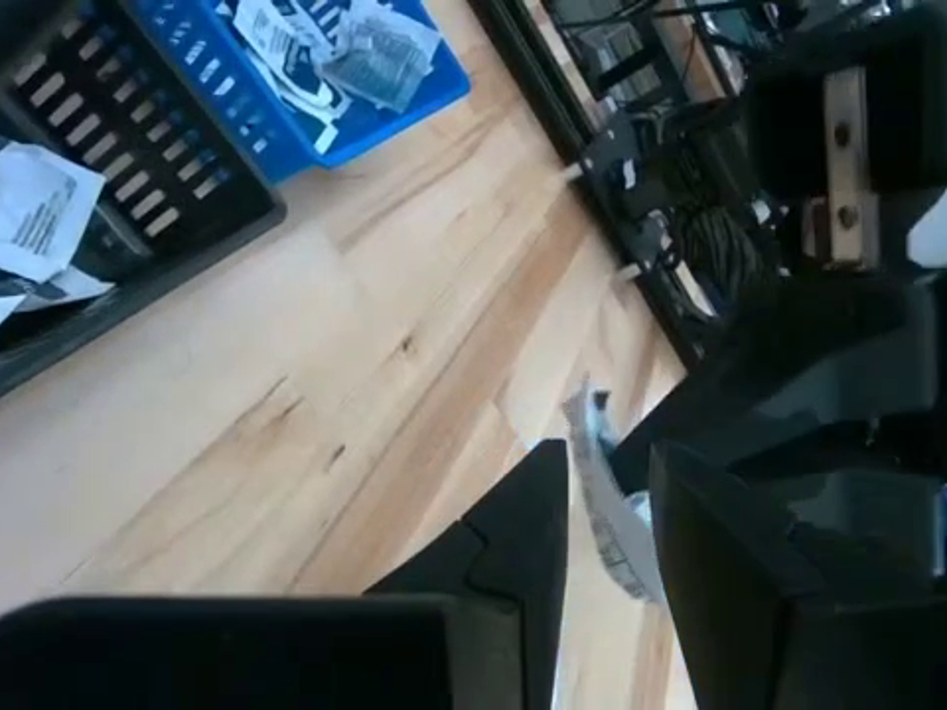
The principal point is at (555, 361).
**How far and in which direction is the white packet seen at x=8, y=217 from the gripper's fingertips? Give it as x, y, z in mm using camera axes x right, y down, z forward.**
(-163, -59, 68)

